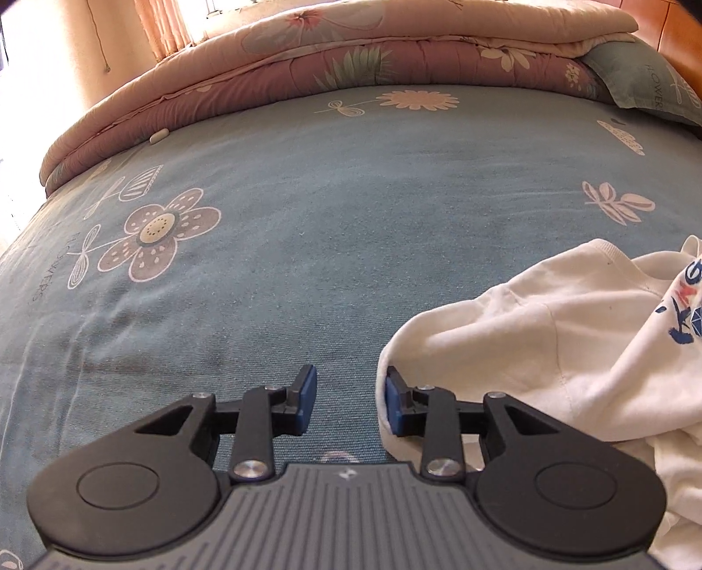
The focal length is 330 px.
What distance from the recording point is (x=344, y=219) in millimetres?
287

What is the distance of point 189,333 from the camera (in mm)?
227

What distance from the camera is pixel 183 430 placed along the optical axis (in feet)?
0.23

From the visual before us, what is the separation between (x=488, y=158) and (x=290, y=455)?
36.7 cm

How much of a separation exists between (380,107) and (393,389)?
51.2 centimetres

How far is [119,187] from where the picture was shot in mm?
459

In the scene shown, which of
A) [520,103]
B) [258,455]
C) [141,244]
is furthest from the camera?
[520,103]

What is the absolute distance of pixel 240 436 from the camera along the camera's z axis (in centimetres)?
7.3

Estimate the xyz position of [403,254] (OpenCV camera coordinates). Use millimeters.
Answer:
(43, -32, 250)

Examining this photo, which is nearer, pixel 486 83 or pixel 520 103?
pixel 520 103

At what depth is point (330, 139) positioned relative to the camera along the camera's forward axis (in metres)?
0.41

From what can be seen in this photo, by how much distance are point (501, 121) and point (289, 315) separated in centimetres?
44.4

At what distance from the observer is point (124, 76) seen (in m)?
1.47

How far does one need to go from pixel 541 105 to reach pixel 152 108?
0.89 meters

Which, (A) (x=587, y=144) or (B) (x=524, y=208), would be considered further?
(A) (x=587, y=144)

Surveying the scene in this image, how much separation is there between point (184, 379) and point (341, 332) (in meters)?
0.11

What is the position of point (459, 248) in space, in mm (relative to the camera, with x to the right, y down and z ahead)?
(89, -38, 248)

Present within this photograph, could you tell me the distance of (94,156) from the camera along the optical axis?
0.66 m

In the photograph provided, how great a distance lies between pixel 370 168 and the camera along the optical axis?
1.123 ft

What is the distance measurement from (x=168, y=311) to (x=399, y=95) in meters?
0.54

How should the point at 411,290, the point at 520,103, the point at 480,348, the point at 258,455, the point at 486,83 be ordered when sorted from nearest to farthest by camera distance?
the point at 258,455 → the point at 480,348 → the point at 411,290 → the point at 520,103 → the point at 486,83

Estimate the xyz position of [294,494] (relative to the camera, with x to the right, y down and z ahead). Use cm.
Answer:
(-1.0, 3.8, 5.3)

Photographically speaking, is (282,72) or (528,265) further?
(282,72)
